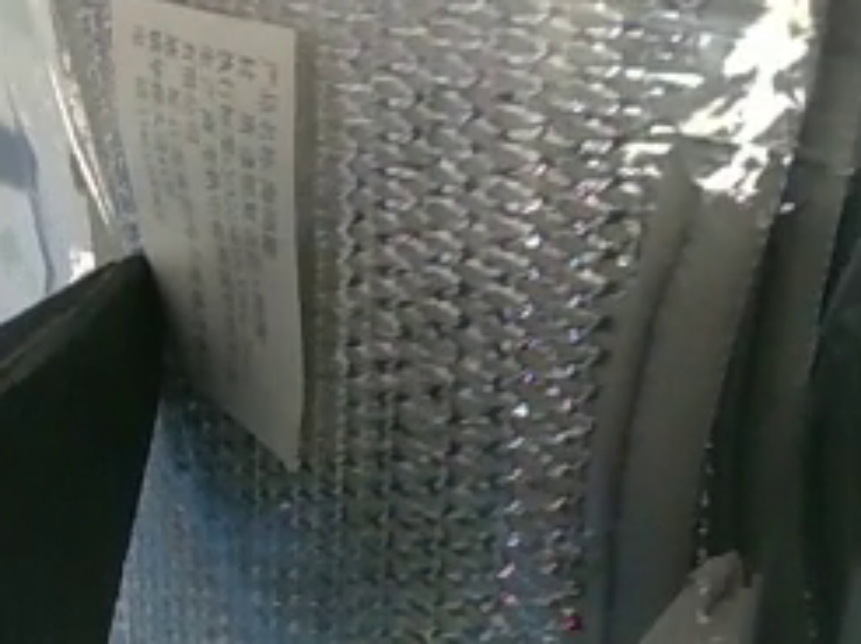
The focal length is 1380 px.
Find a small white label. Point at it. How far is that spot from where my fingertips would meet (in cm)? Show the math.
Where the fingertips would meet: at (515, 299), depth ≈ 14.9 cm
Small white label: at (208, 85), depth ≈ 12.3 cm
Ahead = object depth - fingertip depth = 12.3 - 14.9 = -2.6 cm
Right of the fingertips ≈ -2.7 cm
Down from the fingertips ≈ -2.2 cm
Distance = sqrt(ahead^2 + right^2 + down^2) = sqrt((-2.6)^2 + (-2.7)^2 + (-2.2)^2) = 4.3 cm
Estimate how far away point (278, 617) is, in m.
0.131
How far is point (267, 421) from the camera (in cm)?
12.7
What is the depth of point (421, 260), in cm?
11.5
